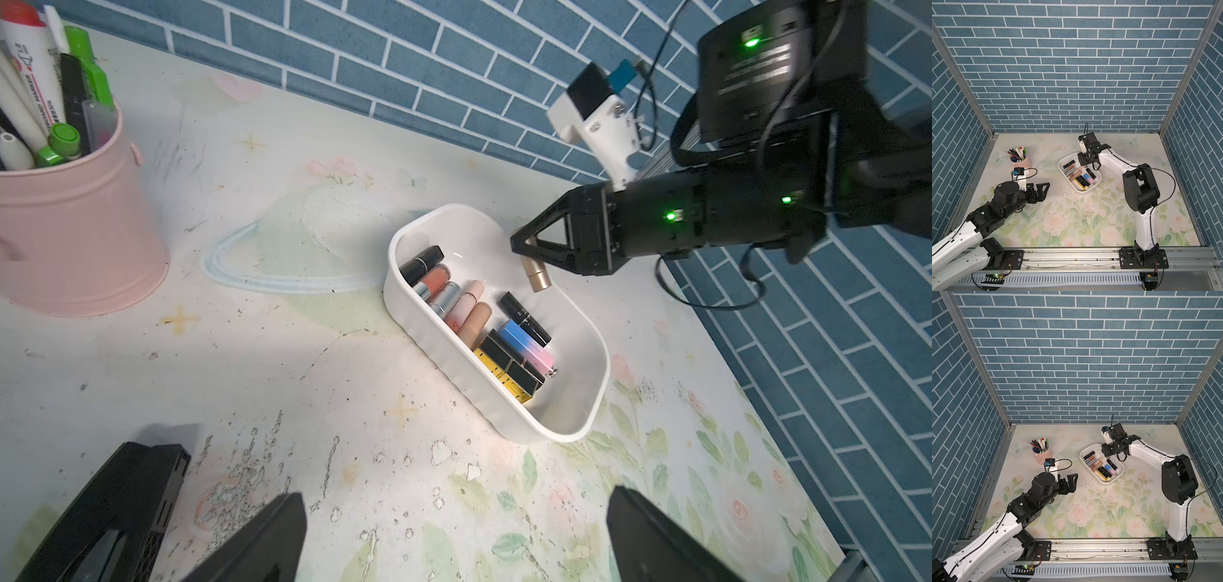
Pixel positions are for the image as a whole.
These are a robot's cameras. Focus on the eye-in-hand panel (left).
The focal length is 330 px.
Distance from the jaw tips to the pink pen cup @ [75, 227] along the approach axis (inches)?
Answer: Approximately 4.7 inches.
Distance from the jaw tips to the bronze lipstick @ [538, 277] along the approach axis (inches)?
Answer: Approximately 9.4 inches.
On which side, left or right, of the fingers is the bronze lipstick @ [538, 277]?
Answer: Right.
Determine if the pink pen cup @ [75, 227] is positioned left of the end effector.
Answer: Yes.
